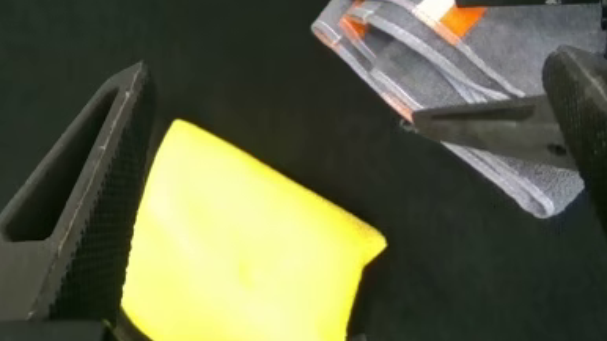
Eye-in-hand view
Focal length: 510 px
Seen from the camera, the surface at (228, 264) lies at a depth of 0.274 meters.
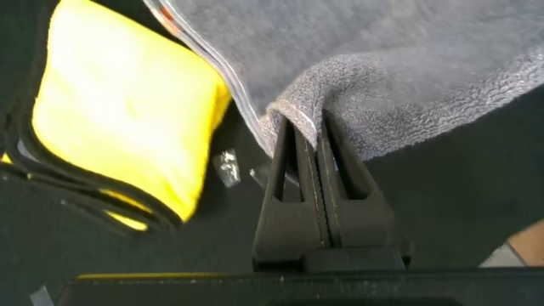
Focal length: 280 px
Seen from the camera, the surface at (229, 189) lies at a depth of 0.235 meters.
